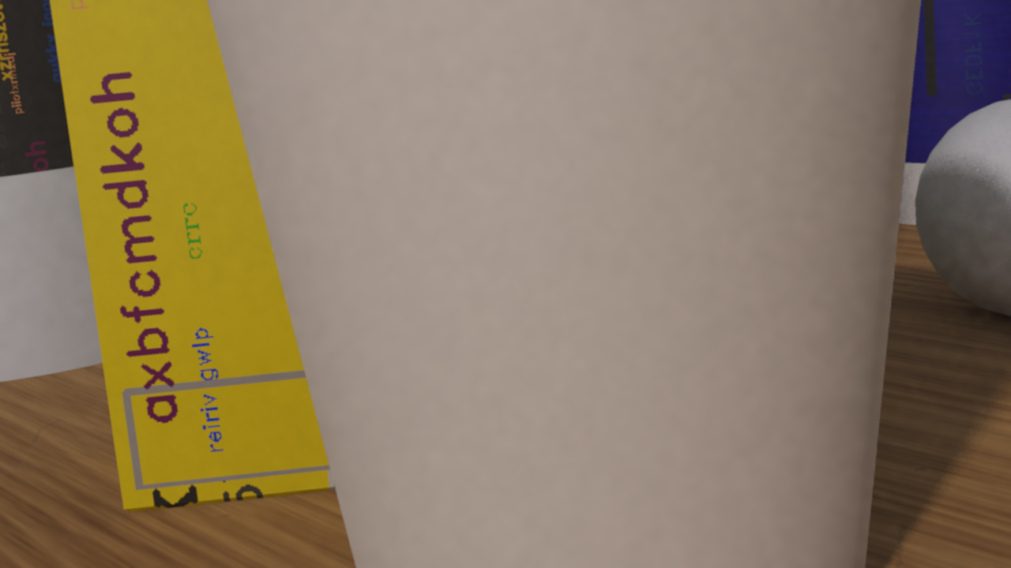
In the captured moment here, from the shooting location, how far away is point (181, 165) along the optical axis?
230mm

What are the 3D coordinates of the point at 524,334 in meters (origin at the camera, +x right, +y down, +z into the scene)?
(0.002, 0.005, 0.156)

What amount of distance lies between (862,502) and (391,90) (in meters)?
0.070

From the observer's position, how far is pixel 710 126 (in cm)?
15.0

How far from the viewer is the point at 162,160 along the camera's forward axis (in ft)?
0.754

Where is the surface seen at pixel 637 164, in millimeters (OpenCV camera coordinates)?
(12, -11, 150)

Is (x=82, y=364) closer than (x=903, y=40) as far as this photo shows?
No

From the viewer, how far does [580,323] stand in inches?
6.09

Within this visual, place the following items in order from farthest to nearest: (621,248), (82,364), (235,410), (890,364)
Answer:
1. (82,364)
2. (890,364)
3. (235,410)
4. (621,248)

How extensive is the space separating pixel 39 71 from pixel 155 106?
0.330 ft

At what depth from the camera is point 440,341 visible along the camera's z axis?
0.159 metres

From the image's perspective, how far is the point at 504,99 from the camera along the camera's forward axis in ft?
0.486

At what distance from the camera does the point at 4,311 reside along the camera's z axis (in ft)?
1.060

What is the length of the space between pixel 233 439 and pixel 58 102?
0.366 ft

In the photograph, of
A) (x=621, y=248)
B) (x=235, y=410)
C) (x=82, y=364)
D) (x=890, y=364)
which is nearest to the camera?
(x=621, y=248)

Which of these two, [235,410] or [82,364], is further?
[82,364]

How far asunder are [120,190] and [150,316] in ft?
0.060

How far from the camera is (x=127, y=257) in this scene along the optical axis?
0.232 metres

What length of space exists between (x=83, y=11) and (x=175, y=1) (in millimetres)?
13

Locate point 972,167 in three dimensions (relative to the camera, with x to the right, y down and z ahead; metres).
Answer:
(0.081, -0.020, 0.288)

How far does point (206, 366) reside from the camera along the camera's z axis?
236 millimetres

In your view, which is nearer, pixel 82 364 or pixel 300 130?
pixel 300 130
